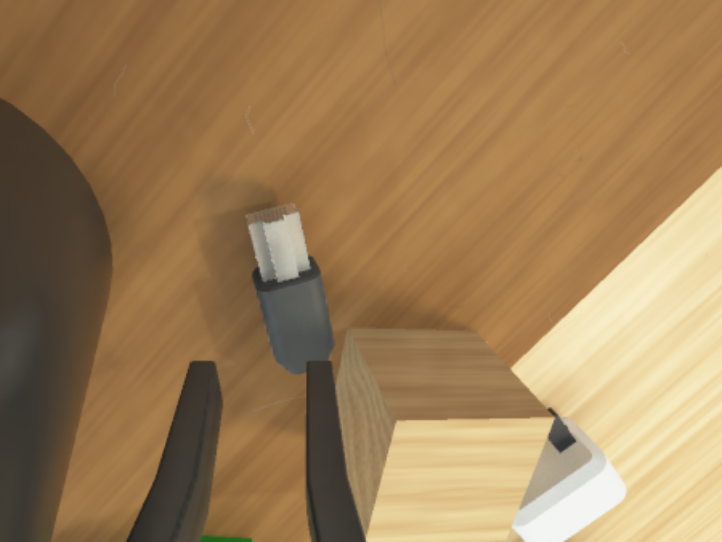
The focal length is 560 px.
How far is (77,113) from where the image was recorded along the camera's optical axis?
11.4cm

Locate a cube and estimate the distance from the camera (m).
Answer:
[435,436], 0.126 m

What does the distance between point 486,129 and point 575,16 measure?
32mm

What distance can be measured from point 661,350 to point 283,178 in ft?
0.464

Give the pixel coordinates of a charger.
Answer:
(567, 488)

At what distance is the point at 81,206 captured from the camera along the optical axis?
0.108m

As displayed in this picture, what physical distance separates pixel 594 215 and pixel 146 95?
122mm

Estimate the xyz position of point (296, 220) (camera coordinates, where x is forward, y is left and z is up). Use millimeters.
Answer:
(127, 15, 11)

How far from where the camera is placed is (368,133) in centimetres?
13.4

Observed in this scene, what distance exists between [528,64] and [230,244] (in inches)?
3.29

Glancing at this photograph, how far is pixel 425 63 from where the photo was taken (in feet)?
0.431

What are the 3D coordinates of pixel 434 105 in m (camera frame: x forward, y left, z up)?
(0.136, -0.017, 0.039)

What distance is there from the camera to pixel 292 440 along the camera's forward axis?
167 millimetres

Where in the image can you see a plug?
[289,289]

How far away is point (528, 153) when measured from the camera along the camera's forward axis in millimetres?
149

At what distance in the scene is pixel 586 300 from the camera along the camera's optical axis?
176 millimetres

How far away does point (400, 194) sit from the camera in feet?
0.470
